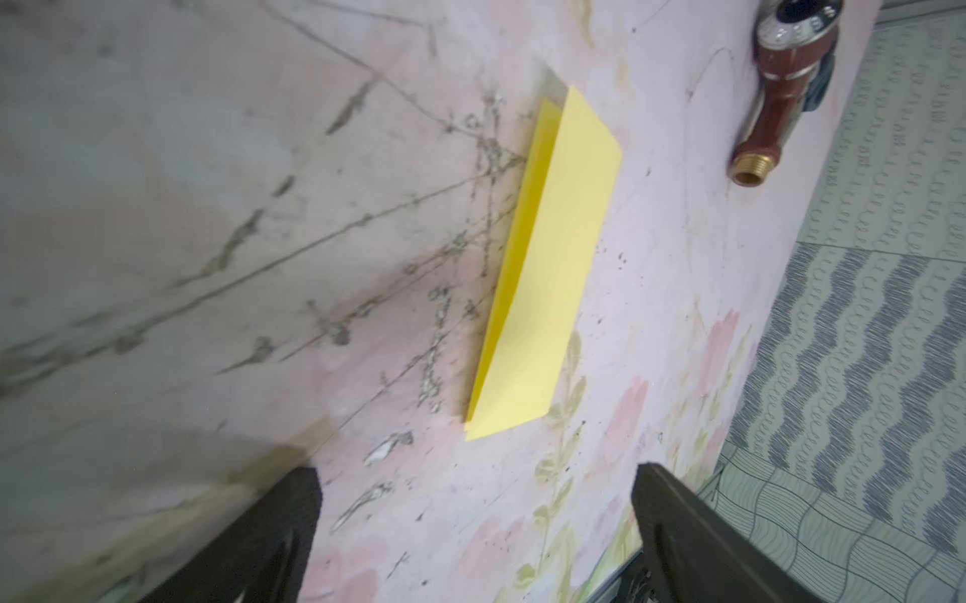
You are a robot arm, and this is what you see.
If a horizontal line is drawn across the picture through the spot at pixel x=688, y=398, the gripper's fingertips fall below it.
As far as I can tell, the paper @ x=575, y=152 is 5.1 inches from the camera.
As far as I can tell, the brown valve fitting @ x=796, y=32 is 8.0 inches from the camera.
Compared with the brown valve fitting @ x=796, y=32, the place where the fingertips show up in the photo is lower.
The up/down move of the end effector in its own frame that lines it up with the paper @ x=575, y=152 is 2.9 inches up.
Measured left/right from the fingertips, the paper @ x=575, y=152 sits 1.5 inches to the right.
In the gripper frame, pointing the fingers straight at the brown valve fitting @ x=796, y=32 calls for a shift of 7.5 inches to the right and 5.0 inches up.
